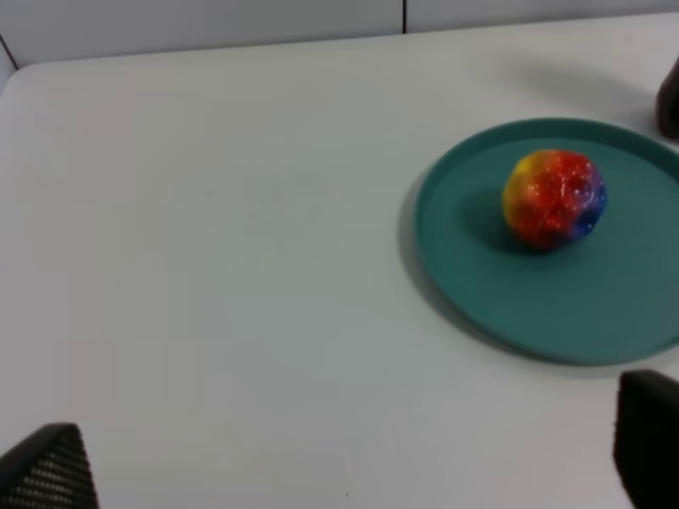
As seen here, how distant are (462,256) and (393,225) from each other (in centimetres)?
6.3

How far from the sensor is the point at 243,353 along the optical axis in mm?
445

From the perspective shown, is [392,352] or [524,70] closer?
[392,352]

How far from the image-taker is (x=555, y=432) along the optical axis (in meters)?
0.395

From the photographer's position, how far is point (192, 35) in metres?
0.688

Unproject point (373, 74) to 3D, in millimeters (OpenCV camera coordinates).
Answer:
(36, -176, 650)

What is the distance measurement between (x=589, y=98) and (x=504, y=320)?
273mm

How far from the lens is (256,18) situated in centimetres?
67.7

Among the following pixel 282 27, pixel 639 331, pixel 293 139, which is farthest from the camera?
pixel 282 27

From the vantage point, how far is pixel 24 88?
26.48 inches

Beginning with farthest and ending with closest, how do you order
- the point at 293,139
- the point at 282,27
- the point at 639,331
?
the point at 282,27
the point at 293,139
the point at 639,331

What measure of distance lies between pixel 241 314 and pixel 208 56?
34.3cm

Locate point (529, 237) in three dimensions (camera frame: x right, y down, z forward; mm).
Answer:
(138, -9, 466)

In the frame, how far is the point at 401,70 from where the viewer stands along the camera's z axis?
0.651 m

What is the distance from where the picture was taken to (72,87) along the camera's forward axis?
26.31 inches

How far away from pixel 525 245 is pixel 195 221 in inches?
10.36

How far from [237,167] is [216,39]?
0.198 meters

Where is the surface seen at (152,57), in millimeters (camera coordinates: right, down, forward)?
(-199, -206, 696)

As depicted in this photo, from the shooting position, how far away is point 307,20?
2.235ft

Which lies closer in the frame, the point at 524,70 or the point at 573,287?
the point at 573,287

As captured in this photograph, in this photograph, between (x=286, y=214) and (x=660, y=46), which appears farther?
(x=660, y=46)

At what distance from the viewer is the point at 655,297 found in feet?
1.477

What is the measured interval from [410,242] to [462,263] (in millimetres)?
45
